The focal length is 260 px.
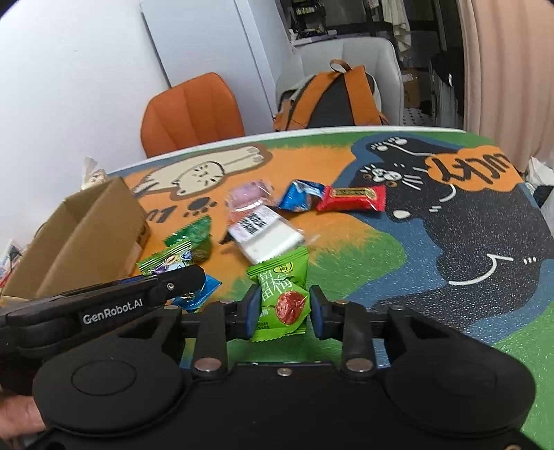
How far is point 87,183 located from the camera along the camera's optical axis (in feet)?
1.749

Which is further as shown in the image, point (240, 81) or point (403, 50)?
point (403, 50)

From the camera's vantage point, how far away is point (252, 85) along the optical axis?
1.015 m

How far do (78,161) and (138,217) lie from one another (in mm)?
768

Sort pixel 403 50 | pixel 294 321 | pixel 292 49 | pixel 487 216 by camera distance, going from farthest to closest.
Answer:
pixel 403 50, pixel 292 49, pixel 487 216, pixel 294 321

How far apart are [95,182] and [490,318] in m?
0.784

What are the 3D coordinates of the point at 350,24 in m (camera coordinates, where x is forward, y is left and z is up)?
(2.228, -0.772, 2.353)

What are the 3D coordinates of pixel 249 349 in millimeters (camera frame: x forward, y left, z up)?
(182, 26, -93)

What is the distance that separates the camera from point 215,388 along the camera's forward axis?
0.160 feet

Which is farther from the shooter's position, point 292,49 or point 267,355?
point 292,49

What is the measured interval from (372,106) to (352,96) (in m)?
0.065

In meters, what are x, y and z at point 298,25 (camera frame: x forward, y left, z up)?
(2.303, -0.168, 2.332)

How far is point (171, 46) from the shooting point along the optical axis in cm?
92.2

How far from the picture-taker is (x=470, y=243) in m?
0.196

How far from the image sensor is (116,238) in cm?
26.2

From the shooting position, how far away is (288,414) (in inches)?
1.65

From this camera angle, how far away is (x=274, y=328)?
0.414ft

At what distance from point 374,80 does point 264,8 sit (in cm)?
74.4

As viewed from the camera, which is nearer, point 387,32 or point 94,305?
point 94,305

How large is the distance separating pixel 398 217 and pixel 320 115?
53.7 cm

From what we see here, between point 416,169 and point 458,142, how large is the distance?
0.418 ft

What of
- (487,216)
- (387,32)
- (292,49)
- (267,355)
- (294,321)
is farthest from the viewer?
(387,32)

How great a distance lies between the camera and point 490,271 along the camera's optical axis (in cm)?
16.8
